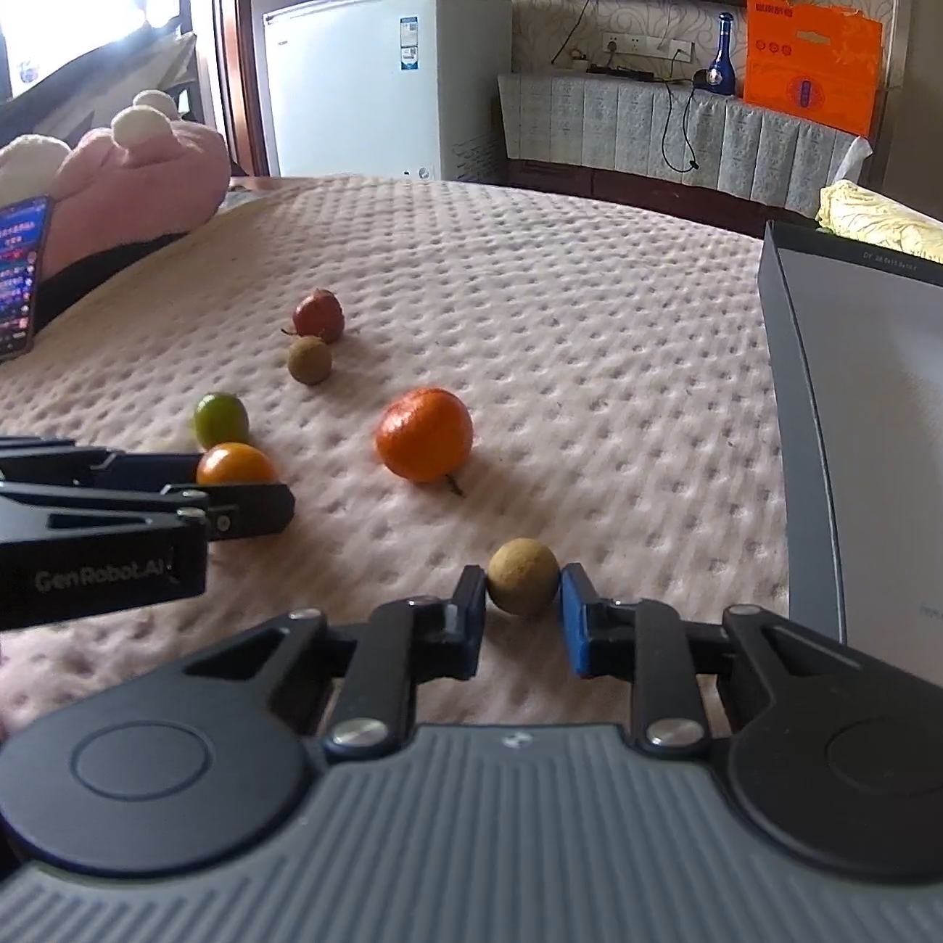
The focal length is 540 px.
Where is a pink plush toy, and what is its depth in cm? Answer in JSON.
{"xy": [149, 178], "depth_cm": 37.2}
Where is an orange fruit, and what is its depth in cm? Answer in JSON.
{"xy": [423, 437], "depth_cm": 20.1}
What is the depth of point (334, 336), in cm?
29.1
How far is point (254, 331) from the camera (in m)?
0.31
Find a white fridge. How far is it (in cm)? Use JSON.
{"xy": [375, 86], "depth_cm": 152.8}
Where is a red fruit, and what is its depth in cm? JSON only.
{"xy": [319, 315], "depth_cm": 28.2}
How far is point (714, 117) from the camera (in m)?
1.35
